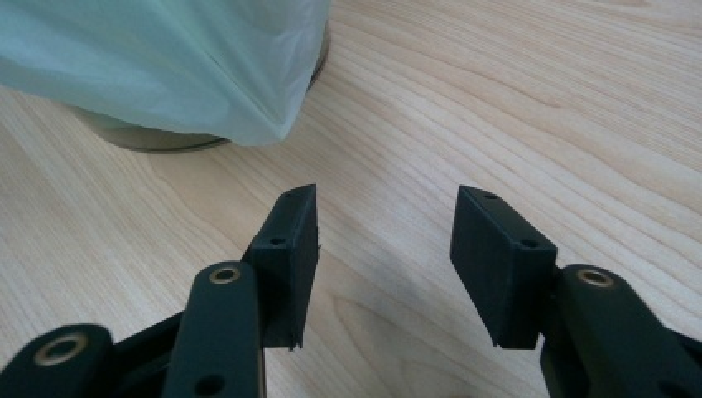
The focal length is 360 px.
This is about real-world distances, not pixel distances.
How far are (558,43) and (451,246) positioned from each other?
13.1 cm

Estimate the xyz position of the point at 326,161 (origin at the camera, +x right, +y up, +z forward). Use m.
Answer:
(-0.010, 0.016, 0.157)

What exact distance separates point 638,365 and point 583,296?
0.015 meters

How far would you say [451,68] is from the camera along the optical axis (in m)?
0.179

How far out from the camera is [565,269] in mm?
69

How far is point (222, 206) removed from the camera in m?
0.150

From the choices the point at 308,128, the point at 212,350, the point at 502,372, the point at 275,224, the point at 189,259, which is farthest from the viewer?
the point at 308,128

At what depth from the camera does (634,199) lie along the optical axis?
13.7 cm

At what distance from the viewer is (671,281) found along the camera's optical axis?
121 millimetres

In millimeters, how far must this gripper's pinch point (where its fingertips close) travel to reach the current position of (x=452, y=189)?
47

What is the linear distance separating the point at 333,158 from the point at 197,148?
6.4 centimetres

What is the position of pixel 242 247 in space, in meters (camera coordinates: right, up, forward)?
(-0.042, -0.019, 0.139)

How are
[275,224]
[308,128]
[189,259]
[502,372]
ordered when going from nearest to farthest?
1. [275,224]
2. [502,372]
3. [189,259]
4. [308,128]

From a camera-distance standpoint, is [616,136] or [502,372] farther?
[616,136]

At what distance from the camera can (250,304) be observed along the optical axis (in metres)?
0.061

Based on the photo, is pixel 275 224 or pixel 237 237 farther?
pixel 237 237

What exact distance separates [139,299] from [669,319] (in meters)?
0.182

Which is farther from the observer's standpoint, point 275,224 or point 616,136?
point 616,136

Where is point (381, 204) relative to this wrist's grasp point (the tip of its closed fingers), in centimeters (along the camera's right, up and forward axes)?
(0.4, 0.4, 3.2)

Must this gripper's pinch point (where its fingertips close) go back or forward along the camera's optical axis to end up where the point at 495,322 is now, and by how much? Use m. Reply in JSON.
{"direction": "back", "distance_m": 0.035}

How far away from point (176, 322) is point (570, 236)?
13.1cm

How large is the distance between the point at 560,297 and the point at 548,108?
0.124 metres

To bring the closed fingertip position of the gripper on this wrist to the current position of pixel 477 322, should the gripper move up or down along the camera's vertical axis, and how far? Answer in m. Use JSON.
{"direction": "down", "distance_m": 0.035}

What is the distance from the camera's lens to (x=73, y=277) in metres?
0.139

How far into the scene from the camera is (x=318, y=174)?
0.154 metres

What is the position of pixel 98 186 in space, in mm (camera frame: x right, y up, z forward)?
(-113, 5, 160)

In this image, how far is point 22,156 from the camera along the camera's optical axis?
0.567 feet
